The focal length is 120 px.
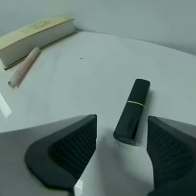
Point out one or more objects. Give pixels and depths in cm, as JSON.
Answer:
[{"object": "black lipstick", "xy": [131, 111], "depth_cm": 12.3}]

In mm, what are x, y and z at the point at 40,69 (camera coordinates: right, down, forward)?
(-115, -50, 237)

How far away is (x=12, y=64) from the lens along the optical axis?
0.265 m

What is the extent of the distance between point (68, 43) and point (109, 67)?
0.159 meters

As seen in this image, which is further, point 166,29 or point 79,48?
point 79,48

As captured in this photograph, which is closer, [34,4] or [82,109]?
[82,109]

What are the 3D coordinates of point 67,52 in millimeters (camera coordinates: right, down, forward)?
(-72, -100, 265)

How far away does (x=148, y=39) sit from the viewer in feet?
0.764

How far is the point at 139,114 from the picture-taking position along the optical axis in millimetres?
120

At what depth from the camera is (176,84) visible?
0.152m

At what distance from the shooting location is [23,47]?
0.261 meters

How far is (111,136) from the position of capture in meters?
0.132

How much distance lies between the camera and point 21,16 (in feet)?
1.785

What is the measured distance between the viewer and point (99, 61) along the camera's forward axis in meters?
0.220

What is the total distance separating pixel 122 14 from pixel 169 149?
0.269 m

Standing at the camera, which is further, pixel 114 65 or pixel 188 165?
pixel 114 65

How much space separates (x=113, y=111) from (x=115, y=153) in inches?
1.90

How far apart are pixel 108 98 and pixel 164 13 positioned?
7.59 inches
